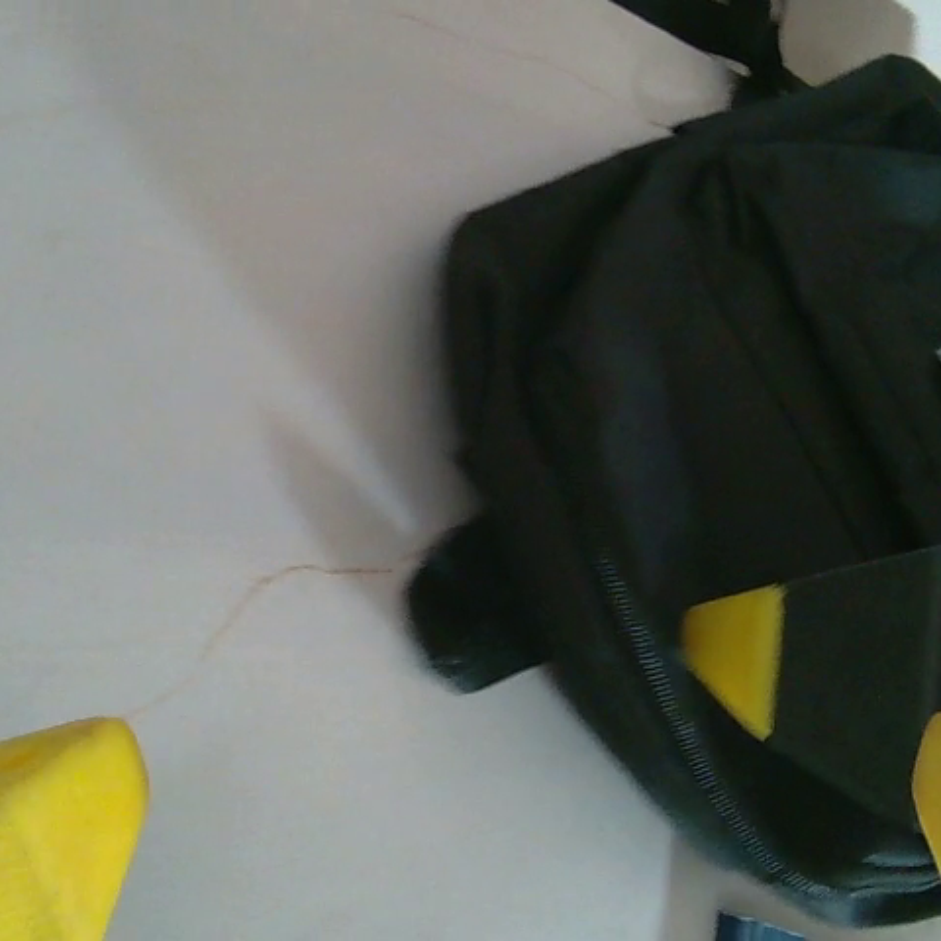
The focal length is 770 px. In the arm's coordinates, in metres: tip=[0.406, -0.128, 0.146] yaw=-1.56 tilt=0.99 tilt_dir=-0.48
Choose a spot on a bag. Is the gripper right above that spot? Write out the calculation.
Bag: at (602, 289)
Spot straight below the gripper: (229, 770)
Error right in the picture: about 0.085 m
Error up in the picture: about 0.144 m
Picture right, in the arm's axes = (cos(yaw), sin(yaw)) = (cos(-1.56), sin(-1.56)) = (0.011, -1.000)
Picture up, in the arm's axes = (-sin(yaw), cos(yaw)) = (1.000, 0.011)
Move = error right * picture right + error up * picture up = 0.085 * (0.011, -1.000) + 0.144 * (1.000, 0.011) = (0.145, -0.083) m
Goal = tip + move = (0.406, -0.128) + (0.145, -0.083) = (0.551, -0.211) m
Length of the move = sqrt(0.145^2 + (-0.083)^2) = 0.167 m
Lined up (within 0.02 m)? 0.167 >= 0.02, so no
